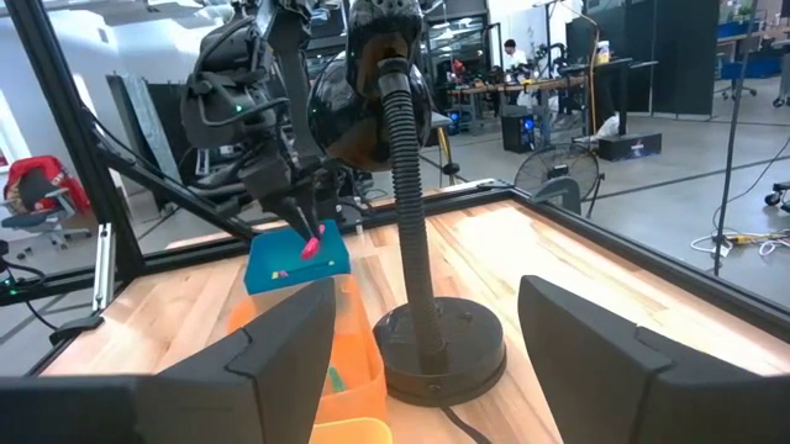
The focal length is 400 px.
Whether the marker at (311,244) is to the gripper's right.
no
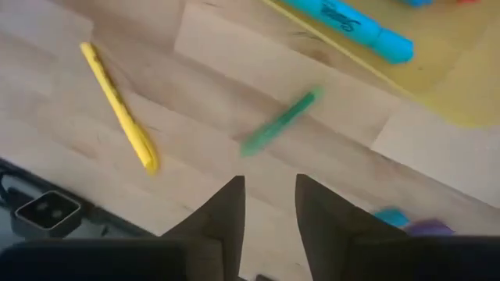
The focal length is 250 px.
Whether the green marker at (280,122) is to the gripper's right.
yes
